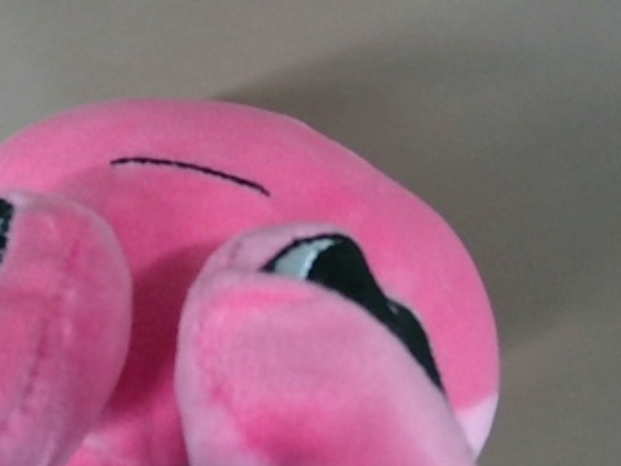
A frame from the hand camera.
**Question:** Not the pixel distance, the real one: how far is the spot at (408, 180) from the spot at (16, 94)? In m, please. No need to be exact.
**Answer:** 0.18 meters

**Question:** Let me check the distance from the spot at (491, 67) to the spot at (263, 306). In m, please. No need to be exact.
**Answer:** 0.25 meters

**Question:** Can you tell how far the spot at (470, 297) is from the camera? In m, please. No need to be exact.
**Answer:** 0.18 meters

**Question:** From this vantage point, how far off is the spot at (263, 306)? In m, please. No need to be exact.
**Answer:** 0.10 meters

**Question:** Depth-wise, which is further back, the spot at (290, 375) or the spot at (16, 94)?
**Answer:** The spot at (16, 94)

**Question:** Estimate the distance from the camera to the spot at (491, 67). In m, please. No need to be exact.
**Answer:** 0.32 meters

**Question:** Estimate, in the real 3D scene, the distance from the spot at (290, 375) to the spot at (103, 293). In m, please. No need to be exact.
**Answer:** 0.03 meters

**Question:** What's the range from the camera to the spot at (103, 293)? In m, please. No need to be exact.
**Answer:** 0.10 meters

